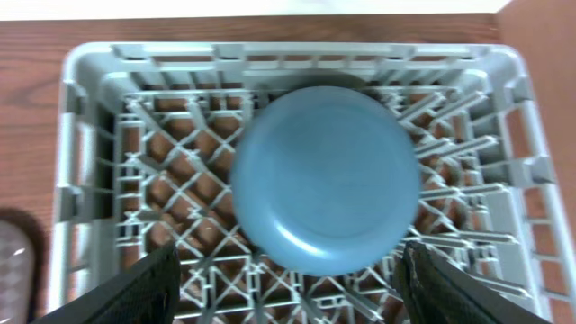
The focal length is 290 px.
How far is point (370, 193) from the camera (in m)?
0.264
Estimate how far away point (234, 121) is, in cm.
36.6
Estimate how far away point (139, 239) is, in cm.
32.2
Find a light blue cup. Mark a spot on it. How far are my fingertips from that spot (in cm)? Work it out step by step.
Where the fingertips would meet: pixel (284, 267), depth ≈ 9.5 cm
Light blue cup: pixel (327, 178), depth ≈ 26.2 cm
Forward = object depth − fingertip depth = 26.2 − 9.5 = 16.7 cm
Right of the fingertips ≈ 3.8 cm
Down from the fingertips ≈ -1.9 cm
Straight-line distance = √(forward² + right² + down²) = √(16.7² + 3.8² + (-1.9)²) = 17.2 cm
